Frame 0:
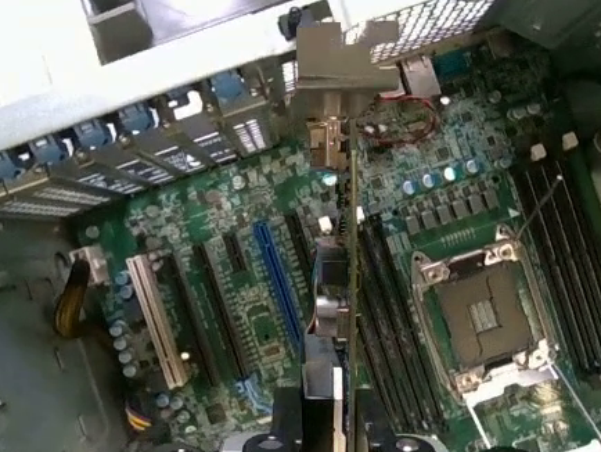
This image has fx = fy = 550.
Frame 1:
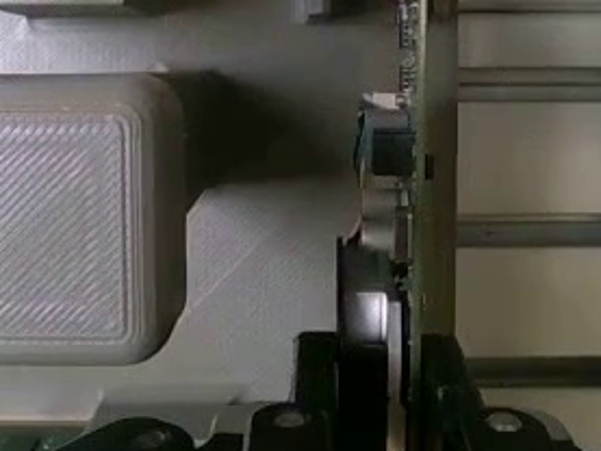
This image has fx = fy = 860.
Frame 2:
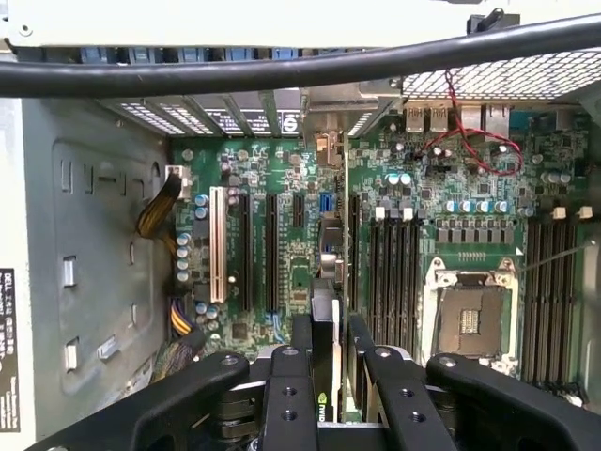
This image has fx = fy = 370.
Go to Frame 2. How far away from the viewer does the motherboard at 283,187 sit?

28.5 cm

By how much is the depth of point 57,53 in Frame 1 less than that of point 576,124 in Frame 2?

5.6 cm

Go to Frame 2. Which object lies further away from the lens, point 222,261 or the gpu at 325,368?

point 222,261

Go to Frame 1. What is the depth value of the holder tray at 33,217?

7.9 cm

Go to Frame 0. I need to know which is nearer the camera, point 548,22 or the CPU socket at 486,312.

point 548,22

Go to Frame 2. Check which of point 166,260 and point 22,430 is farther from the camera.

point 166,260

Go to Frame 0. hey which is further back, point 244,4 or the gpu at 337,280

point 244,4

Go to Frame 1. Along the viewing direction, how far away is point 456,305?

23.7 cm

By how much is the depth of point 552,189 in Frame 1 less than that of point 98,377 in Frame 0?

9.6 cm

